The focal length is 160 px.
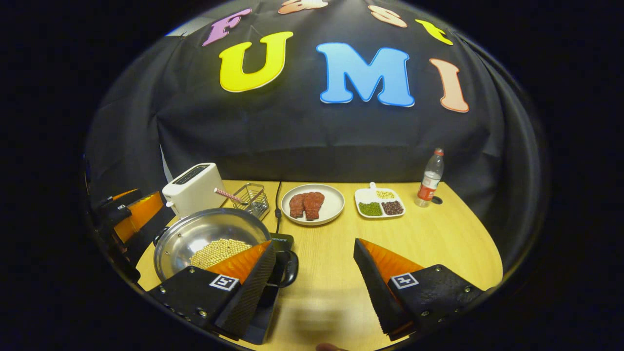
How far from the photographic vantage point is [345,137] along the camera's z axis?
0.53m

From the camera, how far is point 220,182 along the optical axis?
20.37 inches

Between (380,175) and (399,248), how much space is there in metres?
0.35

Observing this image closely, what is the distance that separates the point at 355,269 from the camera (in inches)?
11.24

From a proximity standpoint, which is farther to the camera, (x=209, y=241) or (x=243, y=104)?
(x=243, y=104)

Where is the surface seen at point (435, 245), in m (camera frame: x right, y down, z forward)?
(0.326, 0.203, 0.288)

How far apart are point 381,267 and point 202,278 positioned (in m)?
0.12

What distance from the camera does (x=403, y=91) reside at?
1.319 ft

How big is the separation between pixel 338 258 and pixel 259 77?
0.68m

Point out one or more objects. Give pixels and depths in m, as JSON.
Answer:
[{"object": "black induction cooktop", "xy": [280, 241], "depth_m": 0.314}, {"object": "white toaster", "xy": [192, 188], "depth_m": 0.370}]

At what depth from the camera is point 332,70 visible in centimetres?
40.4

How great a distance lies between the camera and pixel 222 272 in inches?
2.94

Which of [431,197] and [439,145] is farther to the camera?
[439,145]

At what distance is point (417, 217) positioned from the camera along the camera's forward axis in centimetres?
40.4

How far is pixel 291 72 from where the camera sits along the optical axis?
41.9cm

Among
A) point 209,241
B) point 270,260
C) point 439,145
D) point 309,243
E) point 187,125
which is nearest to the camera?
point 270,260

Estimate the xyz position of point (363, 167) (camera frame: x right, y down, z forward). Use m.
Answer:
(0.196, -0.049, 0.585)

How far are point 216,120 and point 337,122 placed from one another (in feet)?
1.67
